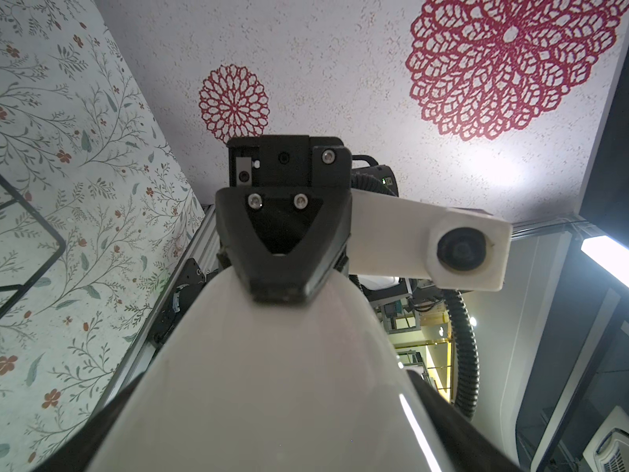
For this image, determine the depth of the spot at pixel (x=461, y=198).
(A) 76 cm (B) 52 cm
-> (A)
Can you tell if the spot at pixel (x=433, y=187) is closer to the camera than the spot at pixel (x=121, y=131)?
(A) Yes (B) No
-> (B)
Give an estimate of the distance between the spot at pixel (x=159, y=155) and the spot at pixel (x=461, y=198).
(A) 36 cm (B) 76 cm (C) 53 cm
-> (B)
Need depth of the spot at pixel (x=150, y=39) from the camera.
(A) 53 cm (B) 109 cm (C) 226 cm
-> (A)
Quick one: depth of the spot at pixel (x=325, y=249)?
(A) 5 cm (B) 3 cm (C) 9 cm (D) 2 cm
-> (C)
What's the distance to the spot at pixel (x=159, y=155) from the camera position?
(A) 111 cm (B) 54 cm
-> (B)
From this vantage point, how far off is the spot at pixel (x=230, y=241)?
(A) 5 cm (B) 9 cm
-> (B)
